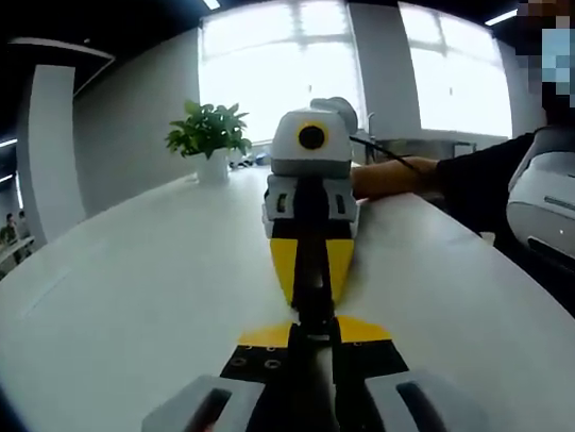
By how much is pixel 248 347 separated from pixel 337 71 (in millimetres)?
2637

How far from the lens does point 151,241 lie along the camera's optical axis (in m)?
0.320

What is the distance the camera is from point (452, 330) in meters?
0.091

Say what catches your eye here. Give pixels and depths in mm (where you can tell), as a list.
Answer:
- black buckle (313, 306): 128 mm
- desk (116, 300)

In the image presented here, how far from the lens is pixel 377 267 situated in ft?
0.563

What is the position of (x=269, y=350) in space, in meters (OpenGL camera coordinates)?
(-0.008, -0.052, -0.077)

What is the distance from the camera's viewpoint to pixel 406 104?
2008 millimetres

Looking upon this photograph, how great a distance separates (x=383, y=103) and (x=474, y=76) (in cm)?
151.5

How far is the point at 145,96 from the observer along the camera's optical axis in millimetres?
2169

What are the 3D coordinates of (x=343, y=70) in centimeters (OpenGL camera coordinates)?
(58.8, 160.6, -206.2)

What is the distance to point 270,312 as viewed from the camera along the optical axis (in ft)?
0.476

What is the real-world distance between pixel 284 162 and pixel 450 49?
3.213 m

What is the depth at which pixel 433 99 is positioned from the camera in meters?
1.931

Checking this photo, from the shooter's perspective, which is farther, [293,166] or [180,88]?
[180,88]

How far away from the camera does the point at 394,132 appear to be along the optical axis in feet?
6.957

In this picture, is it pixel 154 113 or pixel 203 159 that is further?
pixel 154 113

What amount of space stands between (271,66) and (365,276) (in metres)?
2.601

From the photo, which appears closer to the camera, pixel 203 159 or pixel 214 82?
pixel 203 159
